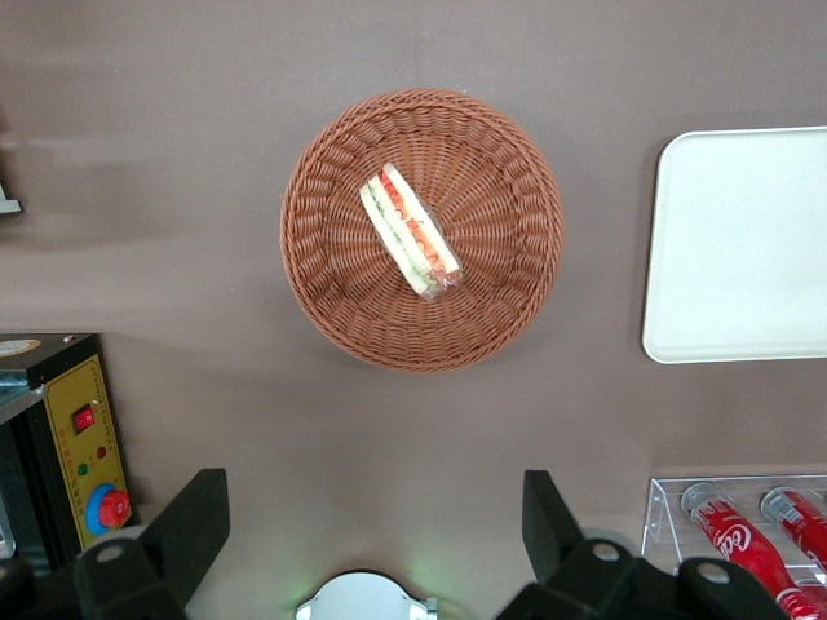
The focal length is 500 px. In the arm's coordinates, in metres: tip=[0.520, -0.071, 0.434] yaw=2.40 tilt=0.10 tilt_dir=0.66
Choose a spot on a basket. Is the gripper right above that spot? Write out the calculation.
Basket: at (469, 162)
Where the gripper would land: (410, 265)
Offset right in the image ≈ 0.066 m
Offset up in the image ≈ 0.113 m
Image right, in the arm's axes = (cos(yaw), sin(yaw)) = (cos(2.40), sin(2.40)) = (-0.737, 0.675)
Image up, in the arm's axes = (-sin(yaw), cos(yaw)) = (-0.675, -0.737)
Move = offset right × image right + offset up × image up = 0.066 × (-0.737, 0.675) + 0.113 × (-0.675, -0.737) = (-0.125, -0.039) m
New position = tip + move = (0.520, -0.071) + (-0.125, -0.039) = (0.395, -0.110) m
Length of the move = √((-0.125)² + (-0.039)²) = 0.131 m
Lined up (within 0.02 m)? 0.131 ≥ 0.02, so no
